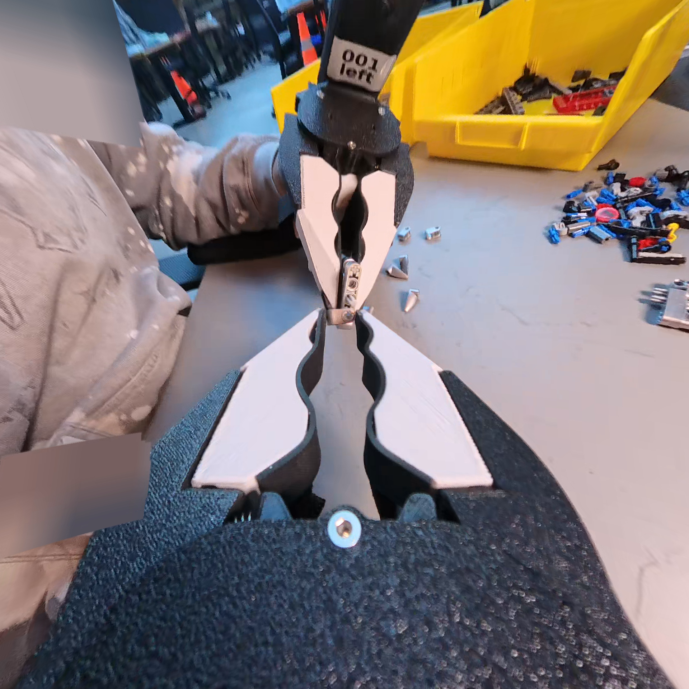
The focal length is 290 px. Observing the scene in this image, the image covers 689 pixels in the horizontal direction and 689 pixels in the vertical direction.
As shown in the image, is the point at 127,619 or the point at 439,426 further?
the point at 439,426

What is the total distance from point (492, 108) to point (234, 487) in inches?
22.51

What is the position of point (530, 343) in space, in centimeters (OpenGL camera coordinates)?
(13.0, 0.0, -20.1)

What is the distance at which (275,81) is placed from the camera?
4.077 metres

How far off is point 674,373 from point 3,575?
417 millimetres

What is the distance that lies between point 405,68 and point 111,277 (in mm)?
396

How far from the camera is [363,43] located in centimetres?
17.0

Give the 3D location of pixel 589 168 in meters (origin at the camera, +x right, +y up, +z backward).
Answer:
(0.255, 0.183, -0.301)

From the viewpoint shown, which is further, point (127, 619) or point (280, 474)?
point (280, 474)

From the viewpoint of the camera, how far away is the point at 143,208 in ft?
1.155

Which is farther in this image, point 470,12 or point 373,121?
point 470,12

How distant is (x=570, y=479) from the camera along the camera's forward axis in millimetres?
150

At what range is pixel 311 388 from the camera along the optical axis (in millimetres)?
110

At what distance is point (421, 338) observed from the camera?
0.227 meters

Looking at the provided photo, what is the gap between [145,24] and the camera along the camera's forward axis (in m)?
3.302

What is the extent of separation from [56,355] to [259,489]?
229 mm

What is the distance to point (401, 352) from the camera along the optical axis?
0.345 feet

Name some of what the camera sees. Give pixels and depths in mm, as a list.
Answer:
- grey pin-tipped beam (352, 277): 159 mm
